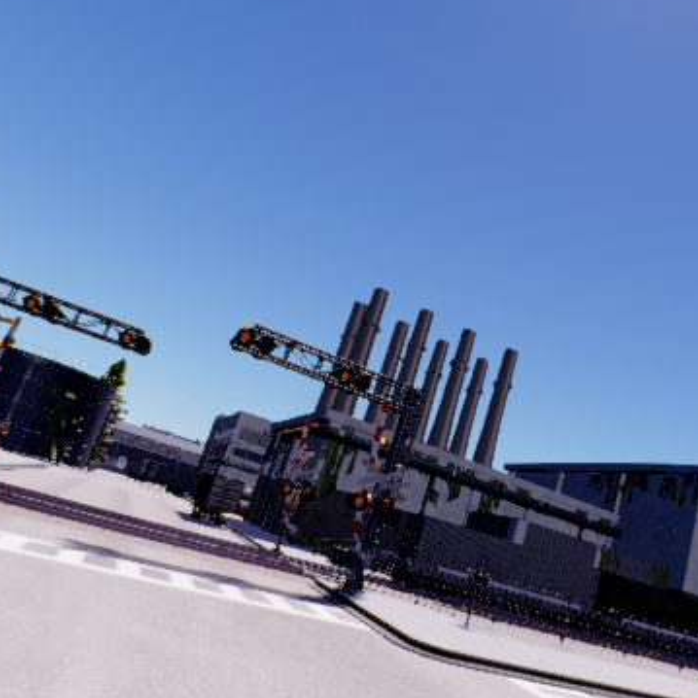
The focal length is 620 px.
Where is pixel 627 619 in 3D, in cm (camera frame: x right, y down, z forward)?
(1738, 1709, 3519)

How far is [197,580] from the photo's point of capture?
18.4 m

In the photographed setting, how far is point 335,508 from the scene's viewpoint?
162ft

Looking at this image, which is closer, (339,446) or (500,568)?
(500,568)

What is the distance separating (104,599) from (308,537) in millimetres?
33240

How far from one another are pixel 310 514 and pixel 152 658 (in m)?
39.5

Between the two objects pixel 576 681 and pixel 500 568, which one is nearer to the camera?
pixel 576 681

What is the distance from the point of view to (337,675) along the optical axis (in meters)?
11.2

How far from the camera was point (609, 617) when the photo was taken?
34893 mm

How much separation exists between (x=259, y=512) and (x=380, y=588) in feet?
118

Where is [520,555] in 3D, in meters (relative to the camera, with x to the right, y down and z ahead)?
(9.97, 12.14, 33.86)

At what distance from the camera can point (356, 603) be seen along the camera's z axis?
20.6m

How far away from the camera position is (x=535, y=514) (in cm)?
5440

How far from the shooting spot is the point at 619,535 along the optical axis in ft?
182

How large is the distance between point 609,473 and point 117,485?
5417cm

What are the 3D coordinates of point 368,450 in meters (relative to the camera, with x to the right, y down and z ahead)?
(1.85, 8.47, 49.32)

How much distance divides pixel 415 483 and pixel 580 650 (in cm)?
2524

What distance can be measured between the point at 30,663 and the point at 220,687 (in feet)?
7.96

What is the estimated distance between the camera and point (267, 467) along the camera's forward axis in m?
67.6

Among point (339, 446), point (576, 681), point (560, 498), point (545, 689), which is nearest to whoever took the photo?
point (545, 689)

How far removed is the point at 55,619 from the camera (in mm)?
10434

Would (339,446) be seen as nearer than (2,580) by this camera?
No

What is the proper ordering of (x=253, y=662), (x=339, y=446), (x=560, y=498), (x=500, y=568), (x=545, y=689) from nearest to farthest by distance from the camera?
1. (x=253, y=662)
2. (x=545, y=689)
3. (x=500, y=568)
4. (x=339, y=446)
5. (x=560, y=498)
